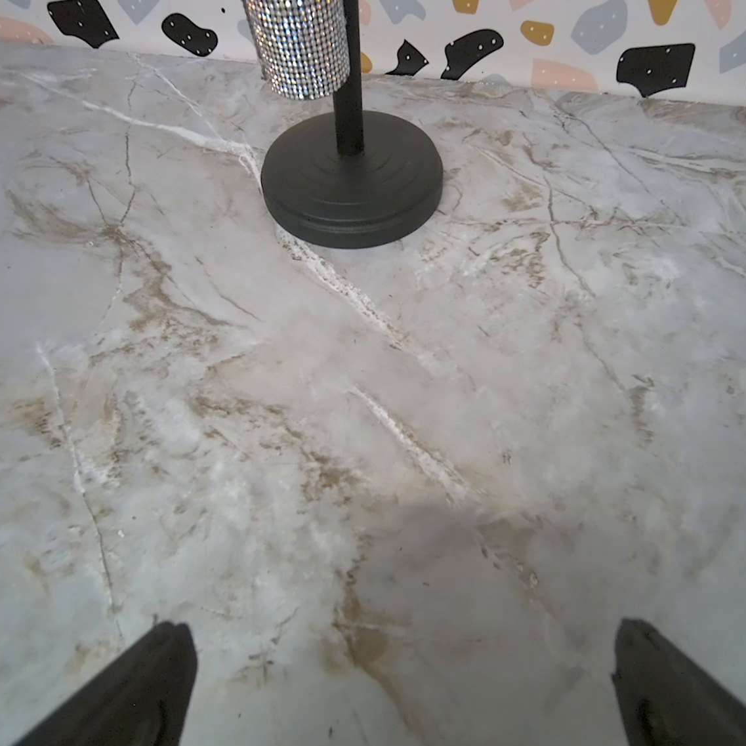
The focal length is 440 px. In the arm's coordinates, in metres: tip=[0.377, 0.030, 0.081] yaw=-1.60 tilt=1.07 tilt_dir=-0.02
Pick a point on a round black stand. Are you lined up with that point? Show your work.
Round black stand: pixel (354, 168)
Where the gripper would land, going straight down: (407, 670)
Offset right in the picture ≈ -0.033 m
Offset up in the picture ≈ 0.233 m
Picture right, in the arm's axes = (cos(yaw), sin(yaw)) = (cos(-1.60), sin(-1.60)) = (-0.029, -1.000)
Picture up, in the arm's axes = (-sin(yaw), cos(yaw)) = (1.000, -0.029)
Move = offset right * picture right + offset up * picture up = -0.033 * (-0.029, -1.000) + 0.233 * (1.000, -0.029) = (0.234, 0.026) m
New position = tip + move = (0.377, 0.030) + (0.234, 0.026) = (0.611, 0.056) m
Distance to move = sqrt(0.234^2 + 0.026^2) = 0.235 m
Lined up (within 0.02 m)? 0.235 >= 0.02, so no
